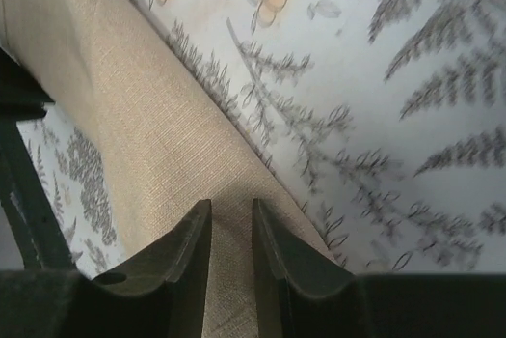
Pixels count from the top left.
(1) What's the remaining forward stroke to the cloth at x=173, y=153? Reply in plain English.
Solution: In the gripper's forward direction, the gap from the tips to the cloth at x=173, y=153 measures 0.030 metres.
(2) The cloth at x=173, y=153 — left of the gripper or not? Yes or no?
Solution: yes
